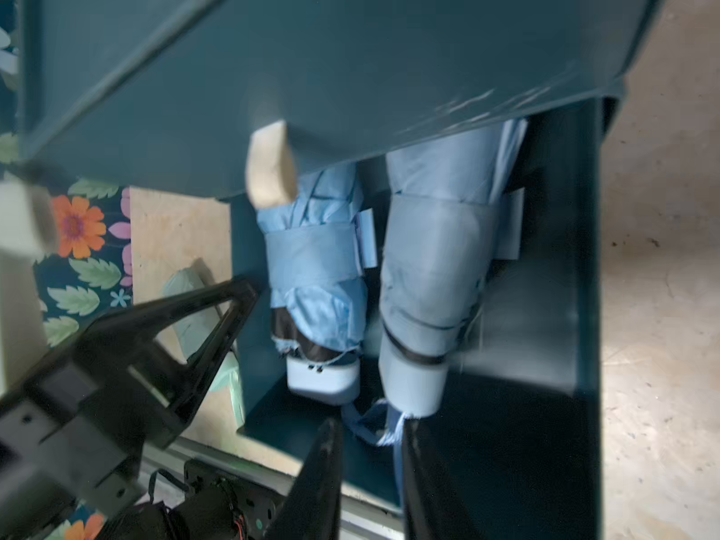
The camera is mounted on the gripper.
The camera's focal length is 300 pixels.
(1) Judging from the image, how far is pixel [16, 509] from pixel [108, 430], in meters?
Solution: 0.043m
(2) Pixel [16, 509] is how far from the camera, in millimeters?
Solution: 120mm
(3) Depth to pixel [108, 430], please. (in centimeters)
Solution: 12.2cm
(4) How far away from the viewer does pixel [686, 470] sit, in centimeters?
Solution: 18.0cm
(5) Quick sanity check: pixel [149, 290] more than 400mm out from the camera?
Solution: Yes
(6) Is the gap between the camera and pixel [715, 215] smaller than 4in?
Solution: No
